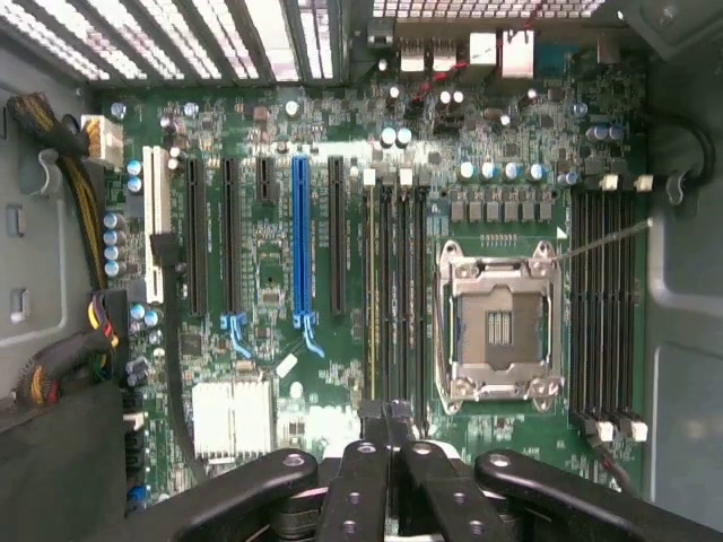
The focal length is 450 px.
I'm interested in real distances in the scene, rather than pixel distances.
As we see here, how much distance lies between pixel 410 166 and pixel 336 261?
0.234 ft

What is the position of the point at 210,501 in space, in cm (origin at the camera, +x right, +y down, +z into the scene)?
(-2.8, 4.3, 8.3)

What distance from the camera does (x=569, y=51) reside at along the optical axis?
25.5 cm

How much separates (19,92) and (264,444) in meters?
0.22

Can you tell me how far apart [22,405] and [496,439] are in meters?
0.25

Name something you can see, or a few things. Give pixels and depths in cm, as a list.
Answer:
- socket (497, 328): 26.5 cm

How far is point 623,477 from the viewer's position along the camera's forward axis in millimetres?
237

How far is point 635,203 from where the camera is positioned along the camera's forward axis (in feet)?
0.87

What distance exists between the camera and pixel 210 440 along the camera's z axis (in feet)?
0.84

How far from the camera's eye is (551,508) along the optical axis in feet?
0.29

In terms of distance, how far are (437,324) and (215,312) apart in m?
0.13

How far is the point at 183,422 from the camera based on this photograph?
0.864ft

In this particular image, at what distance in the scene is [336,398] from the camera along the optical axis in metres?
0.27

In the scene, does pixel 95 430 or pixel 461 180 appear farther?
pixel 461 180

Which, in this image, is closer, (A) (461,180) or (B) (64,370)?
(B) (64,370)

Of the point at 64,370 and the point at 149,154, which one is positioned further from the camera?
the point at 149,154

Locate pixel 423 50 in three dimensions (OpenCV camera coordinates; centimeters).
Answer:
(3.5, -12.6, 24.5)

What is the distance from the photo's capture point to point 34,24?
18.8 cm
